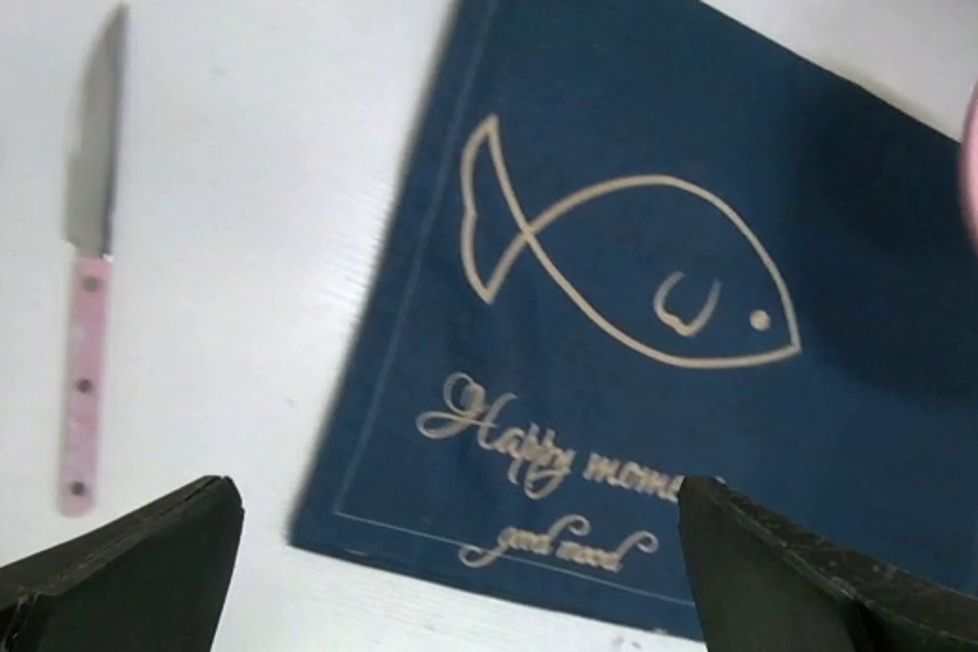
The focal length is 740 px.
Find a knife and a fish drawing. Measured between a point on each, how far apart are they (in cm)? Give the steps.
Knife: pixel (91, 194), depth ~ 33.0 cm
Fish drawing: pixel (770, 335), depth ~ 44.6 cm
Difference across the image ~ 35.6 cm
Depth difference = 44.6 - 33.0 = 11.6 cm
Distance = sqrt(difference across the image**2 + depth difference**2) = sqrt(35.6**2 + 11.6**2) = 37.4 cm
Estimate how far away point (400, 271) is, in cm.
37.4
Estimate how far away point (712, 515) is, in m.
0.132
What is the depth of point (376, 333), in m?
0.370
